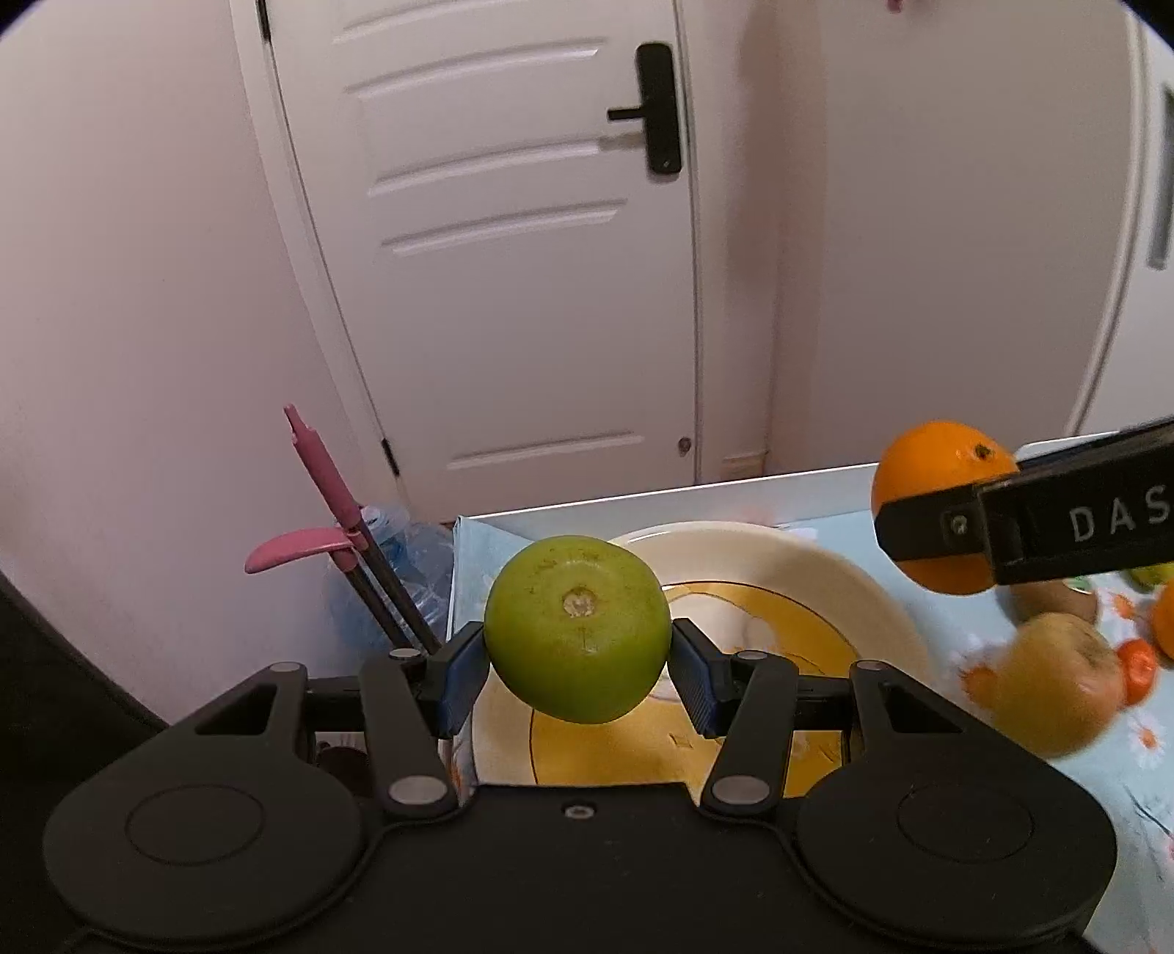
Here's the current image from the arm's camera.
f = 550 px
How far is the cream ceramic dish at pixel x=760, y=588 from the black lever handle at pixel x=654, y=57 (metres)? Digits only.
0.988
How wide do my fingers need to spread to hold the green citrus fruit at pixel x=577, y=614 (metres)? Digits only.
0.047
What's the camera's distance to the green citrus fruit at pixel x=577, y=614 (metres)? Digits only.
0.128
